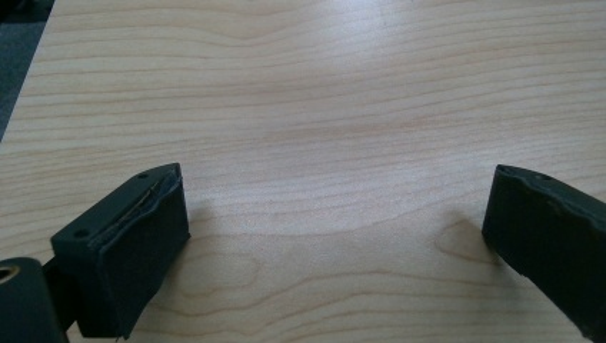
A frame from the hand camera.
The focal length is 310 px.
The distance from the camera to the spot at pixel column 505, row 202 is 7.6 cm.
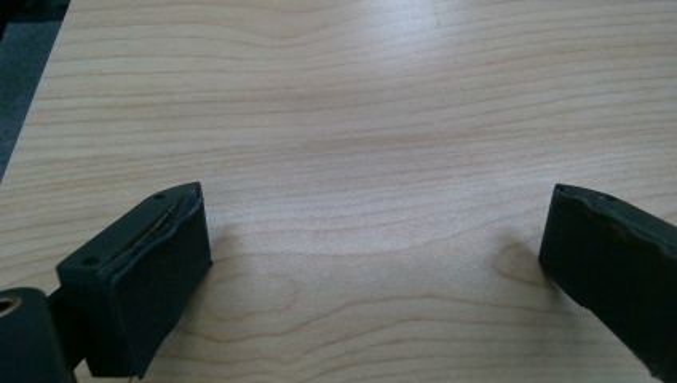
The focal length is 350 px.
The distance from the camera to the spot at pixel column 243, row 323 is 9.1 cm.
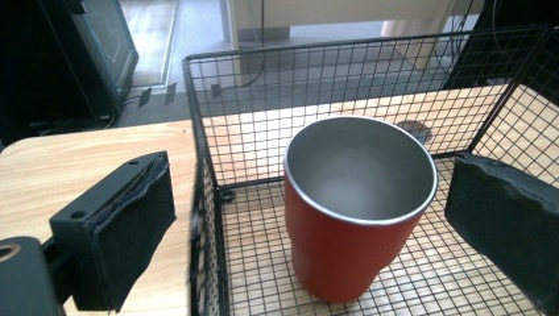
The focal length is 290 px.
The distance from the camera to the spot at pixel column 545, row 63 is 98.4 cm.
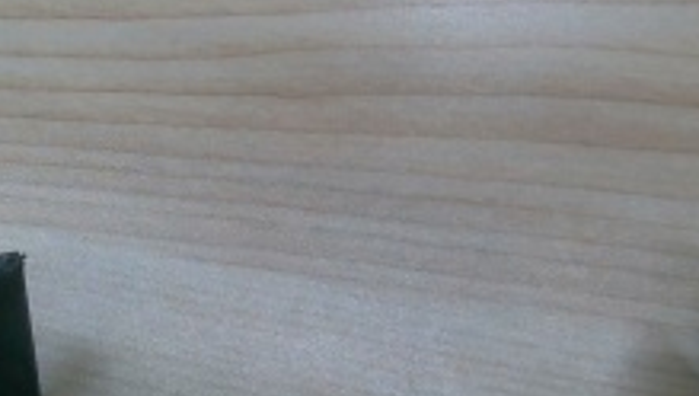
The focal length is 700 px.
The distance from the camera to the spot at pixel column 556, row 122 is 12.0 cm.
